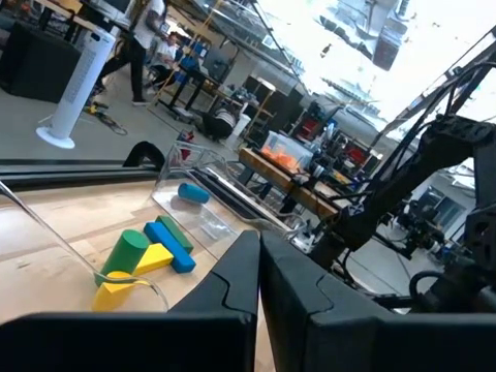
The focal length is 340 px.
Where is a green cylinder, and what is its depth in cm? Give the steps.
Pixel: (130, 247)
Edge pixels: (117, 269), (140, 231)
Size in pixels = √((140 − 117)² + (269 − 231)²) = 44 px
True size ≈ 4.3 cm
Depth = focal length × true size ÷ size in pixels = 340 × 4.3 ÷ 44 = 33.2 cm
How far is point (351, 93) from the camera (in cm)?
430.8
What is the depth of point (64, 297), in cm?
29.6
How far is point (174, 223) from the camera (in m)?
0.518
